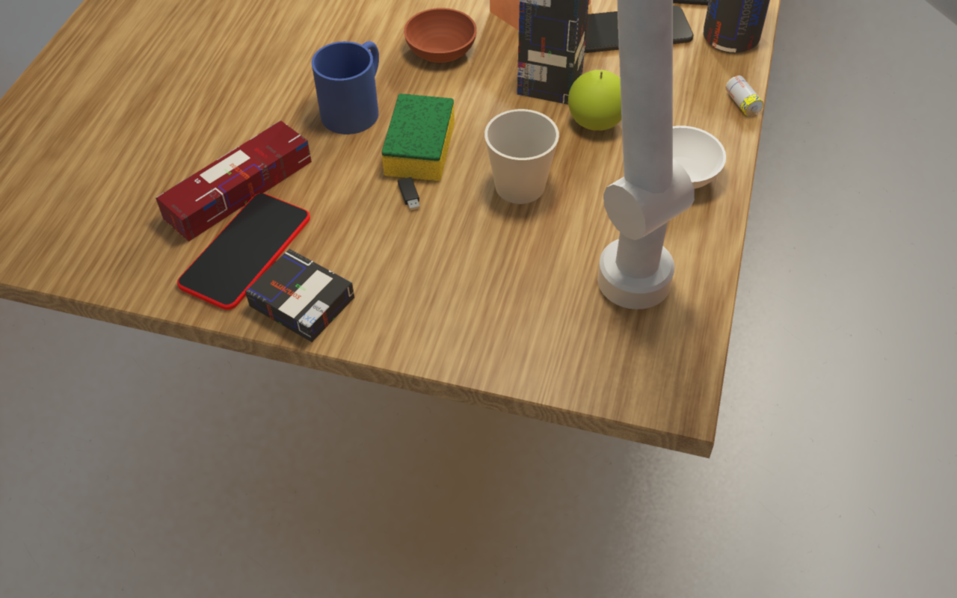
In three-dimensional space, how far apart are the bowl at (440, 34) and the box at (233, 180)? Reply in plain English.

About 0.38 m.

Measure how far the mug at (348, 95) and the cup at (521, 142) are from each other. Reply in plain English.

Somewhere around 0.22 m.

Q: distance between the point at (615, 22) and the point at (620, 161)? Reply in plain English.

The distance is about 0.26 m.

If you stretched a string from the point at (500, 66) straight to the point at (655, 258), how long would it be? Reply in plain English.

It comes to 0.42 m.

What is the distance between the camera and the box at (233, 180)? Reply in plain English.

Close to 1.18 m.

The point at (202, 469) and the point at (921, 126): distance? Reply in plain English.

Estimated: 1.61 m.

Pick the farther one: the cup at (521, 142) or the bowl at (440, 34). Reply in plain English.

The bowl, by depth.

distance from camera to the mug at (348, 95)? Reply in plain English.

1.23 m or so.

